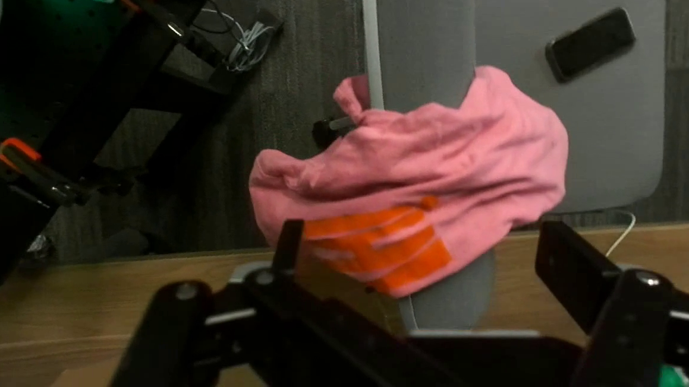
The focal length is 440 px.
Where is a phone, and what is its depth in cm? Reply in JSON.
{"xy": [590, 44], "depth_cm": 77.3}
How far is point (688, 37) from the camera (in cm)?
137.3
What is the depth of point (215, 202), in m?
1.337
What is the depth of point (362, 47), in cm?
132.0
